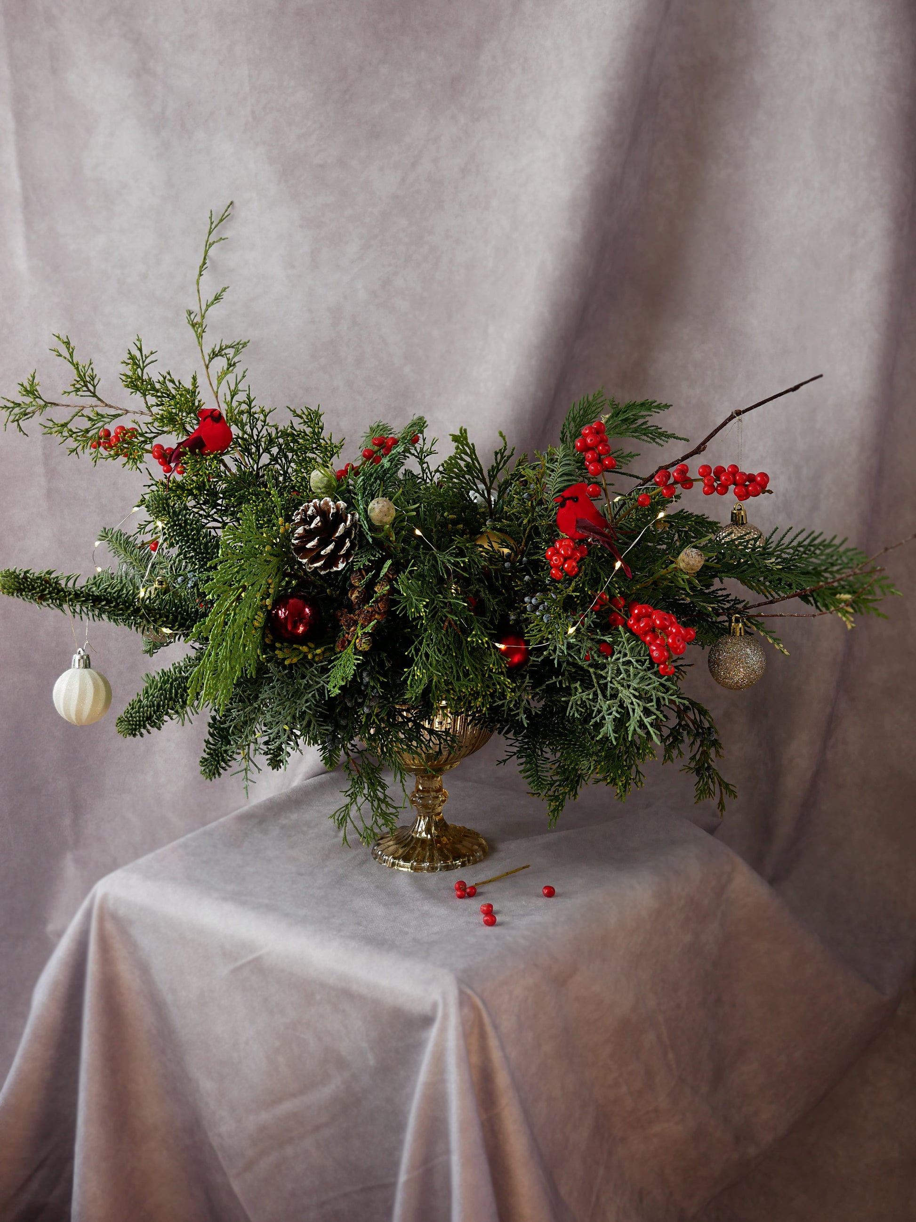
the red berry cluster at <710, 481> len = 0.11m
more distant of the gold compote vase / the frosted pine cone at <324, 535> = the gold compote vase
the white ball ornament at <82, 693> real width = 0.05m
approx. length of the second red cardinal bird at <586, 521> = 0.09m
